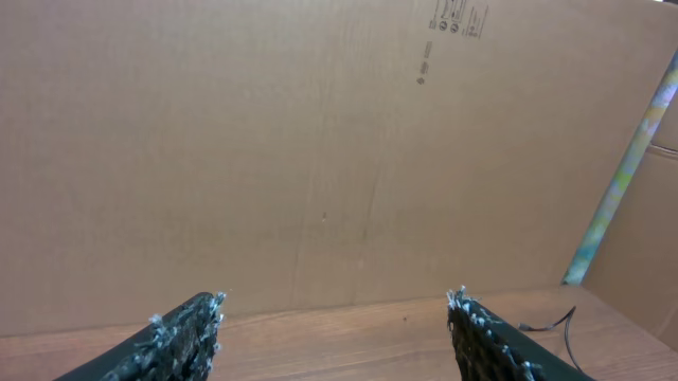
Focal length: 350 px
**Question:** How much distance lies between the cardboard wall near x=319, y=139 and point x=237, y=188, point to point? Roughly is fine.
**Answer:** 17 centimeters

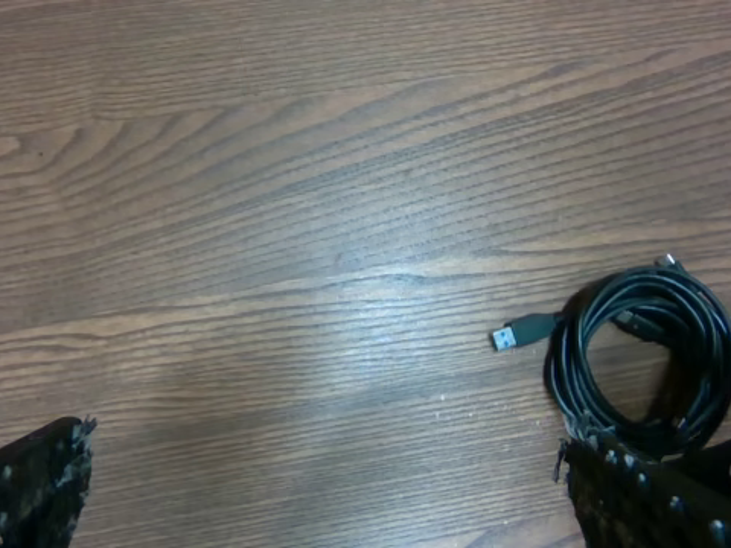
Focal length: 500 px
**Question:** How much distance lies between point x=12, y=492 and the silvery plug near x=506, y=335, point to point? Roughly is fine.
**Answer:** 27 centimeters

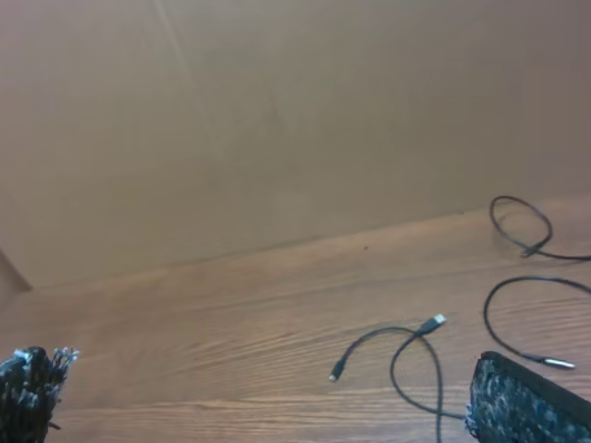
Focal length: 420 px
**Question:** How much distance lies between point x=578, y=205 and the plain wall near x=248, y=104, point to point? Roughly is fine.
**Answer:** 62 centimeters

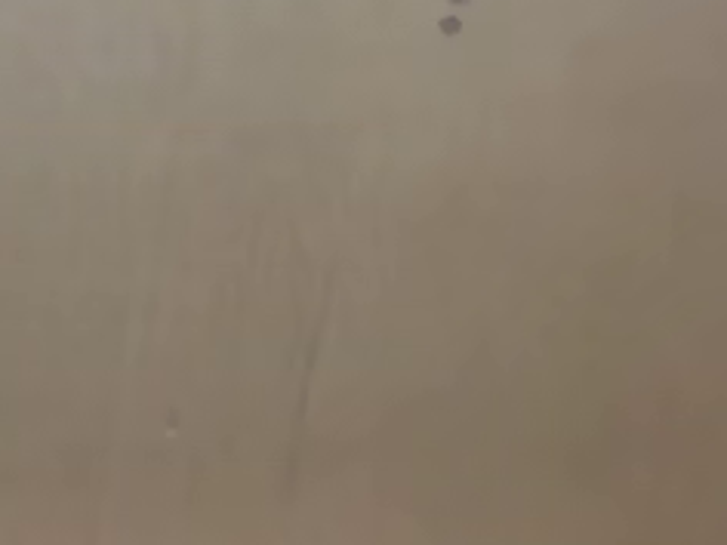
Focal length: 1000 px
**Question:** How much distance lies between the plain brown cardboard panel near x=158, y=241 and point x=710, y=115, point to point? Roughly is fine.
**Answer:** 42 centimeters

